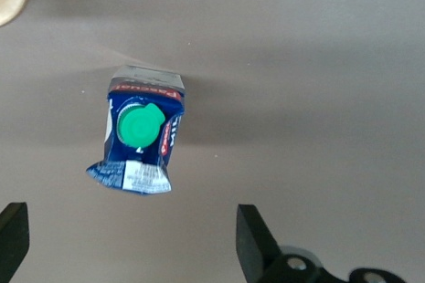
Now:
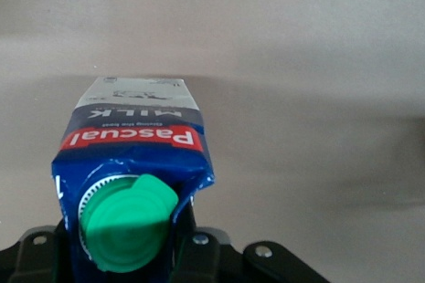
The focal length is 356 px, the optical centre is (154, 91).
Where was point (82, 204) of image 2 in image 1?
moved
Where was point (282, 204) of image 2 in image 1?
[345, 164]
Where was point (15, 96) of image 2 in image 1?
[116, 70]
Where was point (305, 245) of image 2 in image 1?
[363, 200]
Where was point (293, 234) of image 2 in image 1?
[353, 190]
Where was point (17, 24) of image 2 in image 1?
[120, 6]
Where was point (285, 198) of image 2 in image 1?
[348, 159]
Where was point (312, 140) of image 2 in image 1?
[372, 107]
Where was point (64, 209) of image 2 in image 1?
on the gripper
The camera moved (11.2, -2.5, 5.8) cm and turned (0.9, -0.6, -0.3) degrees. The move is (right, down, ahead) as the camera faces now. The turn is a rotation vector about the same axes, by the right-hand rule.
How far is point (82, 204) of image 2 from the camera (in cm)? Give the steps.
In image 1: it moved, so can't triangulate
Depth by eye ≈ 12.2 cm
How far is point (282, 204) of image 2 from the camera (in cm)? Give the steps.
In image 1: (345, 164)
Lens distortion: small
Without the rotation = (345, 164) rotated by (-0.9, 0.6, 0.3) degrees = (350, 171)
Shift in x = 350 - 282 = 68 px
Pixels from centre = 350 - 154 = 196 px
Depth = (focal length × move right - pixels from centre × move ahead) / shift = (356 × 11.2 - 196 × 5.8) / 68 = (3987.2 - 1136.8) / 68 = 2850.4 / 68 = 41.9 cm
